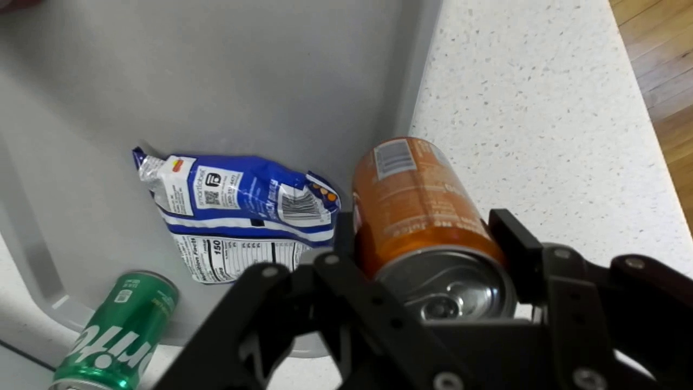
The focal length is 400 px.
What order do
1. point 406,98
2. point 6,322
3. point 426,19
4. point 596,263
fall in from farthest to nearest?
point 6,322 > point 596,263 > point 406,98 > point 426,19

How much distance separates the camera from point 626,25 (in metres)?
0.974

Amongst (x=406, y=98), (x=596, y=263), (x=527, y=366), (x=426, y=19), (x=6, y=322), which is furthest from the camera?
(x=6, y=322)

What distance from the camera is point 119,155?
29.0cm

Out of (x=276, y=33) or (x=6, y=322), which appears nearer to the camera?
(x=276, y=33)

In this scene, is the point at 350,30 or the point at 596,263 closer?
the point at 350,30

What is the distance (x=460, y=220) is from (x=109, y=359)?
0.287 meters

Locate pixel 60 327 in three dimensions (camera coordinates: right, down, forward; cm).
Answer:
(-30.0, 13.8, 41.4)

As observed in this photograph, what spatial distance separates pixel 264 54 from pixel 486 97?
0.470 ft

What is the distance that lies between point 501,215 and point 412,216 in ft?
0.146

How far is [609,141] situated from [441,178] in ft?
0.595

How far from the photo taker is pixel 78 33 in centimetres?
24.2

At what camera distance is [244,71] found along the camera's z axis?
25.1cm

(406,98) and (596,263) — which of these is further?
(596,263)

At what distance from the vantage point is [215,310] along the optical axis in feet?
0.330

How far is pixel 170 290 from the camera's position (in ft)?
1.184

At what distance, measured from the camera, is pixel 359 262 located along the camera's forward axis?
140mm

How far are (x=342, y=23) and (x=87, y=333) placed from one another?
0.973 feet

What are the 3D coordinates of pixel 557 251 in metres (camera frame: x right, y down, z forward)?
(0.067, 0.018, 0.128)

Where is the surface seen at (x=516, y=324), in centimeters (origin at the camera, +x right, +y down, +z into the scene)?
(4.1, 3.2, 9.8)

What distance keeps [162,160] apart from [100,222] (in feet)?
0.302

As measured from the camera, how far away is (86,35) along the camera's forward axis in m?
0.243

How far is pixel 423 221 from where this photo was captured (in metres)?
0.133
